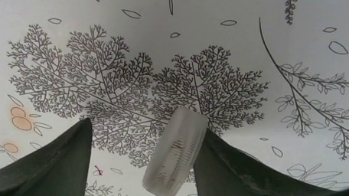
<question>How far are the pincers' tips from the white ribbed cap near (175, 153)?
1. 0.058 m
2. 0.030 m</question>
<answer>2. 0.030 m</answer>
